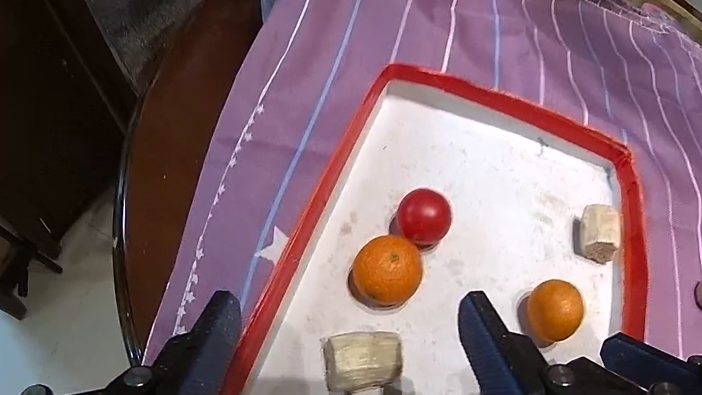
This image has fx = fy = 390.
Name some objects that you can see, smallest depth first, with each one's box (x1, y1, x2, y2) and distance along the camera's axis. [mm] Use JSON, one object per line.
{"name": "orange fruit", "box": [527, 279, 584, 342], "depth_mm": 173}
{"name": "orange fruit", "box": [351, 235, 423, 307], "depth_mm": 185}
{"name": "red tomato", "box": [396, 188, 452, 246], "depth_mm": 205}

